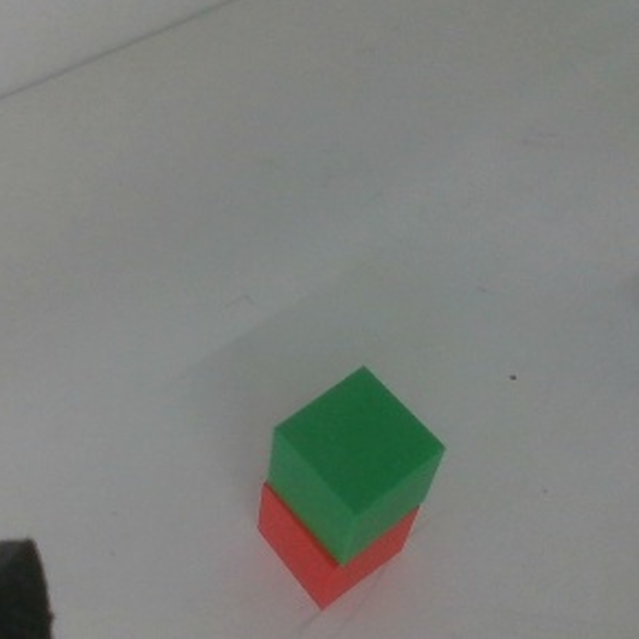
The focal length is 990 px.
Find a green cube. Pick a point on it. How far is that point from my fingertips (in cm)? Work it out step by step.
Where the fingertips would meet: at (360, 612), depth ~ 11.9 cm
Green cube: at (354, 460), depth ~ 39.1 cm
Forward = object depth - fingertip depth = 39.1 - 11.9 = 27.2 cm
Right of the fingertips ~ 0.7 cm
Down from the fingertips ~ 1.1 cm
Total distance = sqrt(forward**2 + right**2 + down**2) = sqrt(27.2**2 + 0.7**2 + 1.1**2) = 27.2 cm
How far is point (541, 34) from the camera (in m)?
0.746
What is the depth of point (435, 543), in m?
0.496
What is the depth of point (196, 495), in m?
0.507
